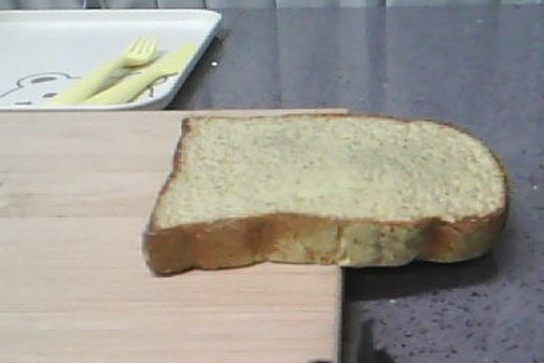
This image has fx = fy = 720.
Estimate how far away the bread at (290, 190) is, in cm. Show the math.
Physical size ≈ 14.0 cm
Endpoints: (158, 195), (505, 183)
Size in the image = √((505 - 158)² + (195 - 183)²) = 347 px
Depth = focal length × physical size / size in the image = 720 × 14.0 / 347 = 29.0 cm
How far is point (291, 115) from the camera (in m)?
0.36
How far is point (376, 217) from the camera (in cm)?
26.6
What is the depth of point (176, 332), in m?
0.23
